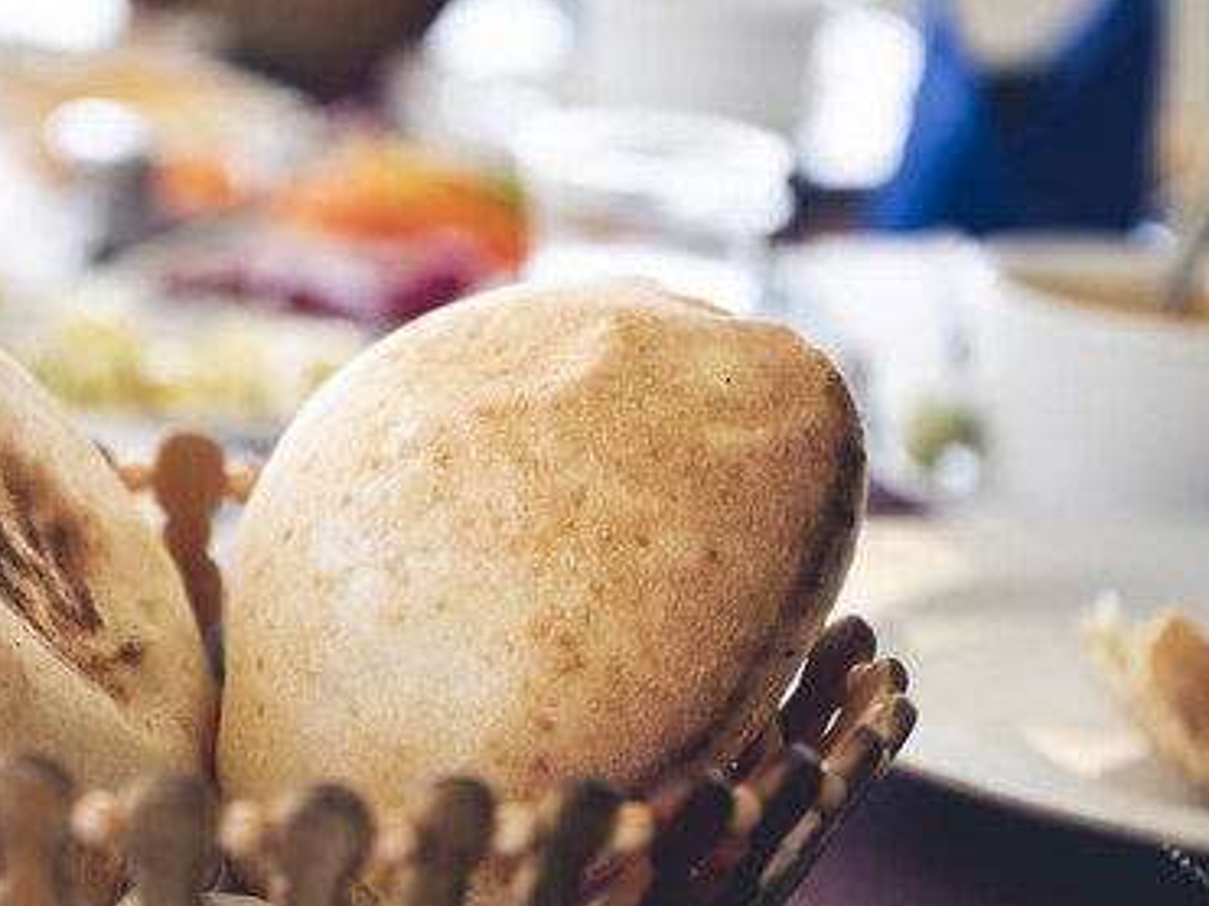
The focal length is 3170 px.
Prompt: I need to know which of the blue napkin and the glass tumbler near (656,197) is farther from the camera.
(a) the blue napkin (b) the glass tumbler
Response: a

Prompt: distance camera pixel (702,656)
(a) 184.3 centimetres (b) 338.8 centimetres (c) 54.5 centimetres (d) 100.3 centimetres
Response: c

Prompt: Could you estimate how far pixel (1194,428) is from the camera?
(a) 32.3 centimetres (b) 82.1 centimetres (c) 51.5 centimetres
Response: b

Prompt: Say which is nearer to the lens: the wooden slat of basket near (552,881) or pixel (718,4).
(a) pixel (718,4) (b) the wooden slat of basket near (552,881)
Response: b

